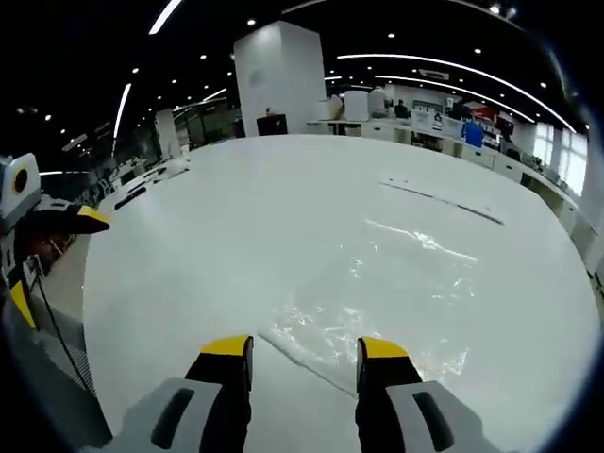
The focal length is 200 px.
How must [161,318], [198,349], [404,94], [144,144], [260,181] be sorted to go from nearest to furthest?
[198,349], [161,318], [260,181], [144,144], [404,94]

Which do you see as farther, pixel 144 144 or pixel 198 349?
pixel 144 144

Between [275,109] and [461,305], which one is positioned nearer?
[461,305]

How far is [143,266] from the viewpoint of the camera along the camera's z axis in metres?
0.233

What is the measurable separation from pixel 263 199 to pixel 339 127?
2665 millimetres

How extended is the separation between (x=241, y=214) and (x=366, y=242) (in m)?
0.206

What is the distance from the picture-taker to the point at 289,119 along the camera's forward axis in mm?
2158

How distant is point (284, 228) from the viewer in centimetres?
27.6

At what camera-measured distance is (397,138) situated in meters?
1.773

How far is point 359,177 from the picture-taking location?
0.417 m

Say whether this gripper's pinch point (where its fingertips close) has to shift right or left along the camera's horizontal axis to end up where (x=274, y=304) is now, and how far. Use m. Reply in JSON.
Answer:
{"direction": "left", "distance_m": 0.038}

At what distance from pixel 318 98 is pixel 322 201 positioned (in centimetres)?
272.7

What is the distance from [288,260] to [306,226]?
68 millimetres

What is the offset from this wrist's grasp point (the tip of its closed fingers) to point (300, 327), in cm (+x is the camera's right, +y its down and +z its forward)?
(-1.3, 1.7, 2.9)

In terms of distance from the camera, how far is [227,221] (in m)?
0.309

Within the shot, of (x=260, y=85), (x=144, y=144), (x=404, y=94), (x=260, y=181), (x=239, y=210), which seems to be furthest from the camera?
(x=404, y=94)

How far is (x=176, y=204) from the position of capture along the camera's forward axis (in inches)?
16.09

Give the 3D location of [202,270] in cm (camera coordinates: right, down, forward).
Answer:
(-12.4, 3.6, 22.2)

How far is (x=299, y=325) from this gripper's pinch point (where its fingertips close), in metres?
0.037

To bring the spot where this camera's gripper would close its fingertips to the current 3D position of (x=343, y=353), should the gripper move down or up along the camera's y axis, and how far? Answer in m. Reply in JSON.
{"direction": "down", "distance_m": 0.031}

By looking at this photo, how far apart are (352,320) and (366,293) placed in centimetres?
3.3

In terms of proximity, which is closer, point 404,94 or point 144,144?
point 144,144

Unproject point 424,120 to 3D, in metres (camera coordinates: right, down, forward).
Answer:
(1.195, -1.196, 1.426)

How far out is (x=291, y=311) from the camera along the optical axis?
17.0 centimetres

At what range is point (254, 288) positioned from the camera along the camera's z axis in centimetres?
19.5

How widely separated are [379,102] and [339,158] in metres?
3.275

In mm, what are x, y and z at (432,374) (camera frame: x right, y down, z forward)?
(100, 103, 104)
